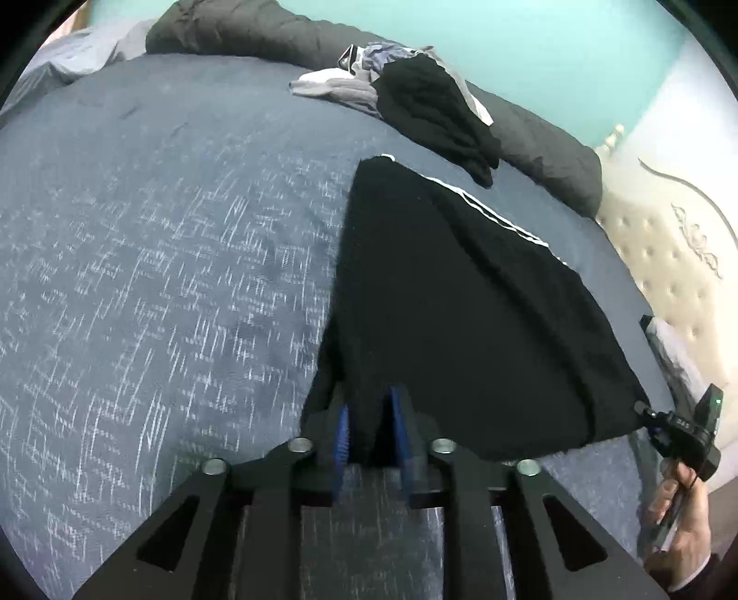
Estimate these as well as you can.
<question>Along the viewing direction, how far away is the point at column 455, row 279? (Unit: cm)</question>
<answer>It's 19.5 centimeters away.</answer>
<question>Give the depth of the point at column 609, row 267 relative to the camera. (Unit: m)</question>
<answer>Roughly 0.731 meters from the viewpoint.</answer>
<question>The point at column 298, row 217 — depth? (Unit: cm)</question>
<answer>19.2 centimeters from the camera.</answer>
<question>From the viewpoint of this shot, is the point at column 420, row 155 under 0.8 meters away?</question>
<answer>yes</answer>
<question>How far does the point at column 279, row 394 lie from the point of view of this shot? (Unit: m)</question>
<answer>Estimated at 0.127 meters.</answer>
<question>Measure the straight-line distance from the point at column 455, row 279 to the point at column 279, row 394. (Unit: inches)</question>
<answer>Close to 5.5 inches.</answer>
